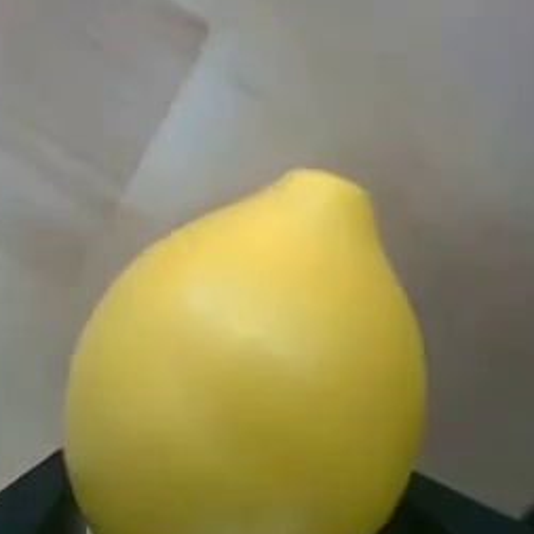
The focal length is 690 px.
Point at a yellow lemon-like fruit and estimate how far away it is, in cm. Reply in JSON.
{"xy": [248, 374], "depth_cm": 7.3}
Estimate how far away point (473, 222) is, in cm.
9.5
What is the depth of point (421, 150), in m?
0.092
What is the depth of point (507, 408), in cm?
10.5
